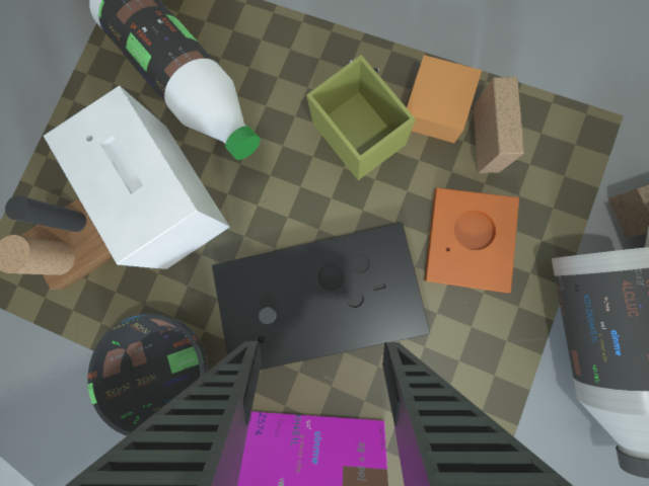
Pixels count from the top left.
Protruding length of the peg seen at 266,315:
0.6 cm
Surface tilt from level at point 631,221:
90 degrees
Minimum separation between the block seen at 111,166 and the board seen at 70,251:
0.8 cm
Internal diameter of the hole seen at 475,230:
3.8 cm
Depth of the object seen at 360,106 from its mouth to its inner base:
5.3 cm
